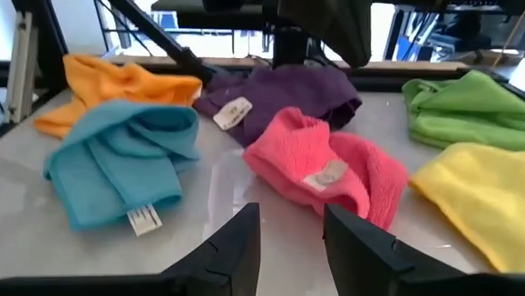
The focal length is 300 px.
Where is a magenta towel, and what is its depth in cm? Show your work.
Location: (293, 155)
Edges: (258, 138), (397, 203)
Size in pixels = √((397 − 258)² + (203 − 138)²) = 153 px
Actual size ≈ 13.2 cm
Depth = focal length × actual size / size in pixels = 300 × 13.2 / 153 = 25.9 cm
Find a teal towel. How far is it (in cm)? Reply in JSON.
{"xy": [126, 151], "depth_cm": 25.3}
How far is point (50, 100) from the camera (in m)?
0.41
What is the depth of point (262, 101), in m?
0.38
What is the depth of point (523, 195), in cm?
24.0
